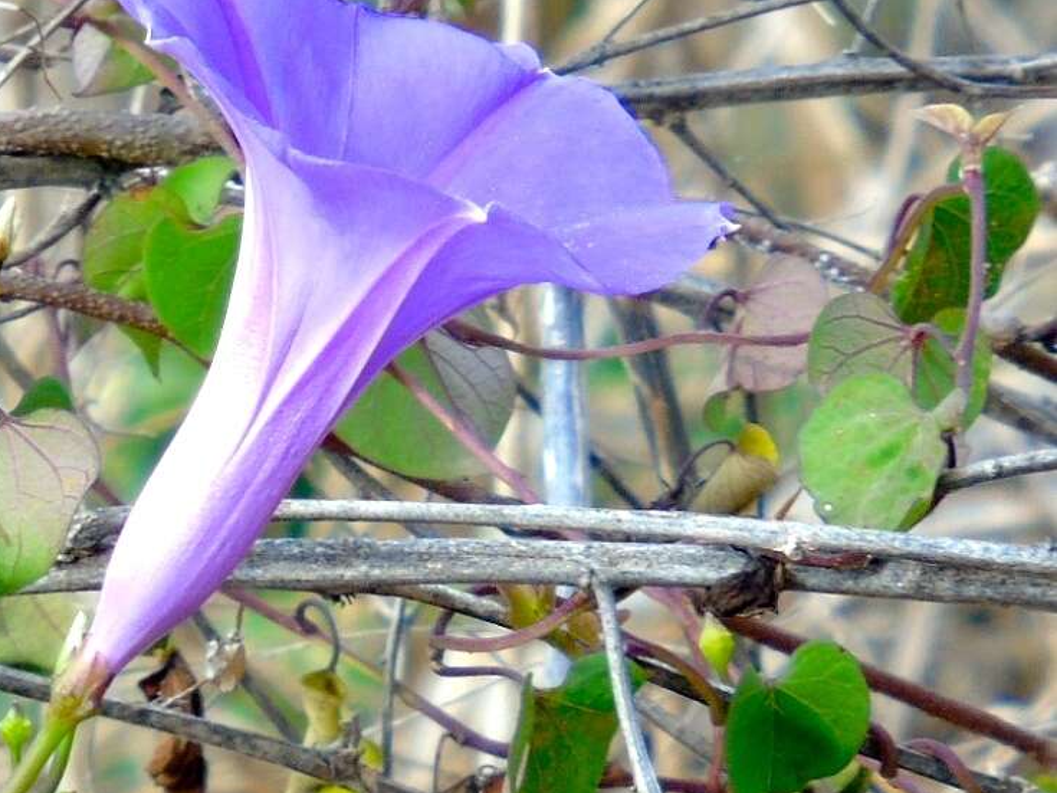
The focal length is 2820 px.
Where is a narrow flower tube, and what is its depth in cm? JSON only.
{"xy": [357, 235], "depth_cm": 25.0}
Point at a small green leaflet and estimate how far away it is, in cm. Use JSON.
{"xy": [554, 770], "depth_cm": 30.5}
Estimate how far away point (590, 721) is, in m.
0.305
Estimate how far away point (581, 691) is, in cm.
30.4
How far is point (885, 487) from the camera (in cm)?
30.1
